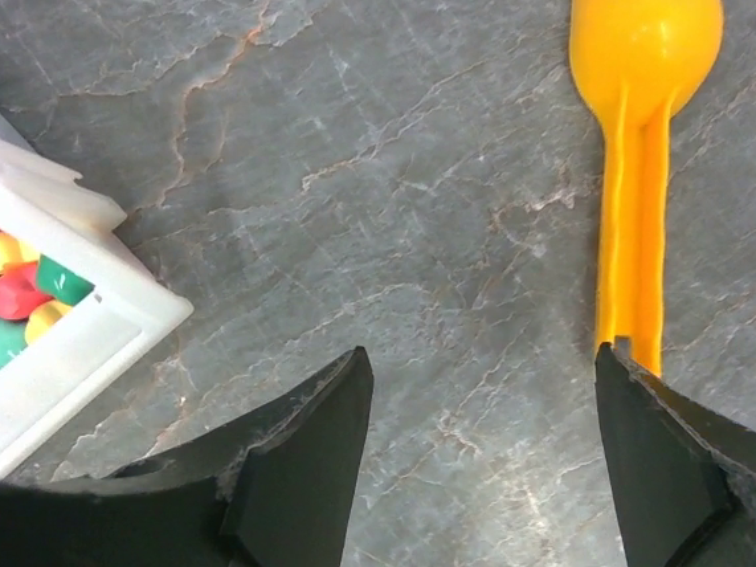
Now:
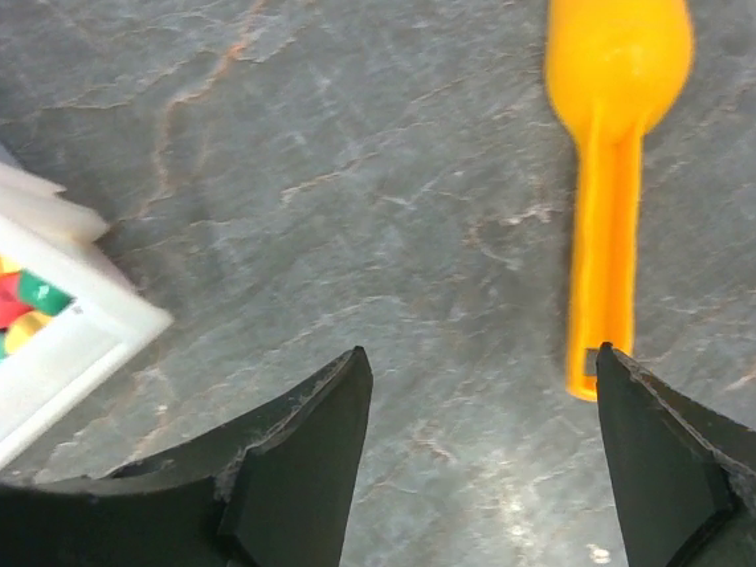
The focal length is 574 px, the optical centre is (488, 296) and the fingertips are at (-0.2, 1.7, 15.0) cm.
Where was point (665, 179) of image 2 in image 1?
[693, 162]
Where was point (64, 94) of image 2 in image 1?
[80, 81]
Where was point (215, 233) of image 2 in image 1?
[234, 221]
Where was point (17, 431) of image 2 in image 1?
[38, 423]
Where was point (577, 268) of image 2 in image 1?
[605, 254]
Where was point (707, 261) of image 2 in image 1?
[736, 246]
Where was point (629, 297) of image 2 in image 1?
[659, 284]
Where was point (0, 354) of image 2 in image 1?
[20, 344]
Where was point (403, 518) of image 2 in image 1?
[427, 510]
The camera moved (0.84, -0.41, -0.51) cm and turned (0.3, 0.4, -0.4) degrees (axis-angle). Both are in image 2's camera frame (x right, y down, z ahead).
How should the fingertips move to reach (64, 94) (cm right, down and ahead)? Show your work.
Same point in image 1: (80, 81)
Lens distortion: small
Corrected for the turn = (80, 81) rotated by (-0.3, -0.4, 0.4) degrees = (76, 80)
Disparity in y = 80 - 94 = -14 px
Pixels from centre = 80 - 296 = -216 px
Depth = (focal length × move down - pixels from centre × move ahead) / disparity = (574 × (-0.41) - (-216) × (-0.51)) / (-14) = (-235.34 - 110.16) / (-14) = -345.5 / (-14) = 24.7 cm
Right of the camera ≈ -18.5 cm
Down from the camera ≈ -8.7 cm
From the fingertips = (right, down, depth) - fingertips = (-18.5, -8.7, 24.7) - (-0.2, 1.7, 15.0) = (-18.3, -10.4, 9.7) cm
Between the fingers? no
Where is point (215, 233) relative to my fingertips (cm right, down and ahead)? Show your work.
Same point in image 1: (234, 221)
Lens distortion: small
Corrected for the turn = (234, 221) rotated by (-0.3, -0.4, 0.4) degrees = (230, 222)
Disparity in x = 230 - 215 = 15 px
Pixels from centre = 230 - 488 = -258 px
Depth = (focal length × move right - pixels from centre × move ahead) / disparity = (574 × 0.84 - (-258) × (-0.51)) / 15 = (482.16 - 131.58) / 15 = 350.58 / 15 = 23.4 cm
Right of the camera = (x - centre x) × depth / focal length = (215 - 488) × 23.4 / 574 = -11.1 cm
Down from the camera = (y - centre y) × depth / focal length = (233 - 296) × 23.4 / 574 = -2.6 cm
From the fingertips = (right, down, depth) - fingertips = (-11.1, -2.6, 23.4) - (-0.2, 1.7, 15.0) = (-10.9, -4.3, 8.4) cm
Between the fingers? no
